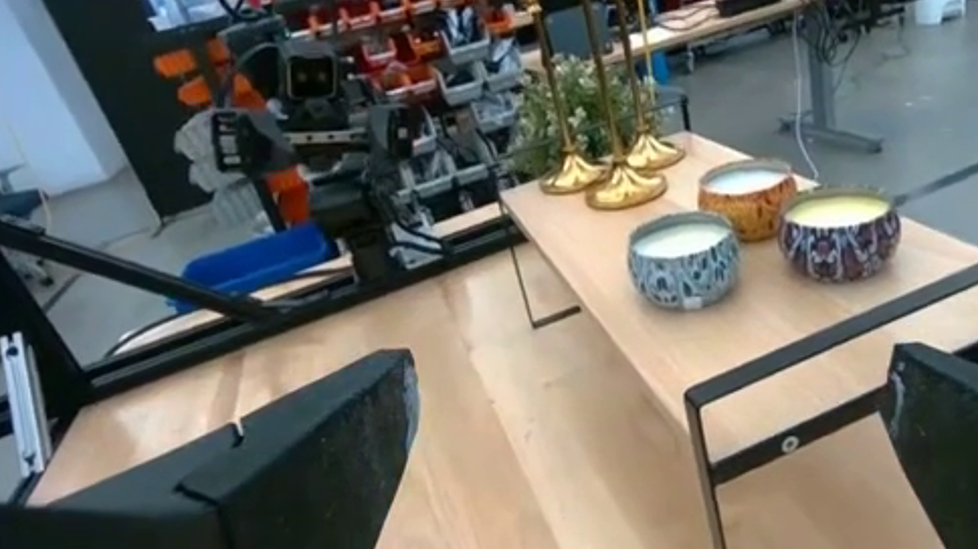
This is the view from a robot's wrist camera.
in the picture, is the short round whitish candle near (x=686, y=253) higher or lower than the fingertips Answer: In the picture, the short round whitish candle near (x=686, y=253) appears higher than the fingertips.
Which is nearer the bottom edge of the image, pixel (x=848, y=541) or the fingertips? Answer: Pixel (x=848, y=541) is nearer the bottom of the image than the fingertips.
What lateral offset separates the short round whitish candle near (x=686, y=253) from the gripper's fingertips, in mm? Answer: 42 millimeters to the right or so.
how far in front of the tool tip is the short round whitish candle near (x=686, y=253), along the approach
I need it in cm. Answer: I'd say 22.5 centimeters.
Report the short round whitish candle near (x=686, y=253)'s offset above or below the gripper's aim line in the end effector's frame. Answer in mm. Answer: Move 63 millimeters down.
